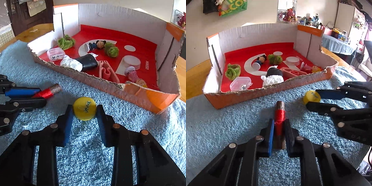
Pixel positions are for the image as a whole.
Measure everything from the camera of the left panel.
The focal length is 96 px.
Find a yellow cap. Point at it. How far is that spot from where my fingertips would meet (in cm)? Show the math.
Where the fingertips would meet: pixel (85, 110), depth: about 12.9 cm
Yellow cap: pixel (84, 110), depth: about 11.1 cm
Ahead = object depth - fingertip depth = 11.1 - 12.9 = -1.8 cm
Right of the fingertips: about 0.0 cm
Down from the fingertips: about -0.4 cm
Total distance = sqrt(ahead^2 + right^2 + down^2) = sqrt((-1.8)^2 + 0.0^2 + (-0.4)^2) = 1.8 cm
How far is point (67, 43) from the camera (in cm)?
21.1
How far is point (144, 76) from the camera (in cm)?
16.2
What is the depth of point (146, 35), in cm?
19.8
